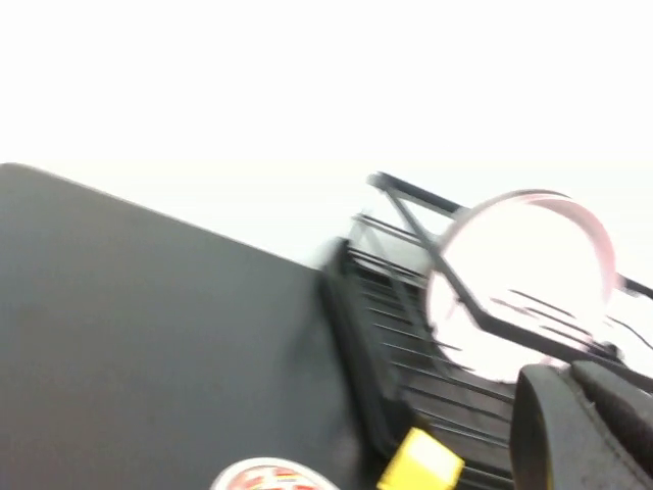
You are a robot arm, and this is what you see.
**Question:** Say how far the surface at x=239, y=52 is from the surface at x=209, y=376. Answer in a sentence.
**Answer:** The surface at x=239, y=52 and the surface at x=209, y=376 are 30.8 cm apart.

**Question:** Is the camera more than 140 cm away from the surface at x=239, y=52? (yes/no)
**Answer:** No

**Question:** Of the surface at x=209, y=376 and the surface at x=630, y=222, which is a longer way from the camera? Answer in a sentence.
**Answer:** Between the surface at x=630, y=222 and the surface at x=209, y=376, the one that lies farther from the camera is the surface at x=630, y=222.

